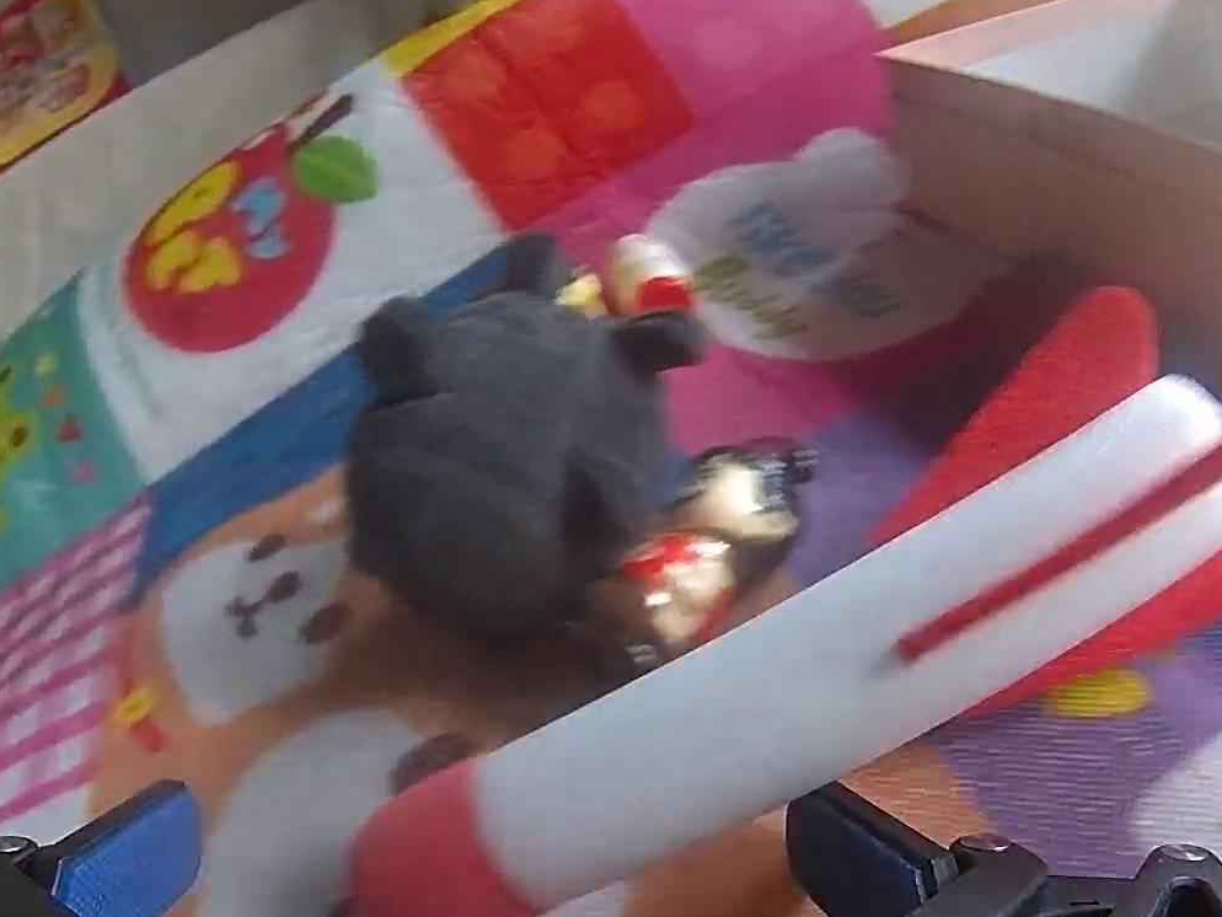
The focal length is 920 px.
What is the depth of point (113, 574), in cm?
36.8
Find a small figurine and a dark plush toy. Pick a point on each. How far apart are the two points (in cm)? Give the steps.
Small figurine: at (729, 534), depth ≈ 19.1 cm
Dark plush toy: at (503, 467), depth ≈ 18.8 cm
Difference across the image ≈ 5.0 cm
Depth difference = 19.1 − 18.8 = 0.3 cm
Total distance = √(difference across the image² + depth difference²) = √(5.0² + 0.3²) = 5.0 cm
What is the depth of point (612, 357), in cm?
20.6
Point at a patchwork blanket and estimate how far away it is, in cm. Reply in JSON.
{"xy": [107, 589], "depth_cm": 35.9}
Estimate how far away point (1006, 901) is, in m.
0.080
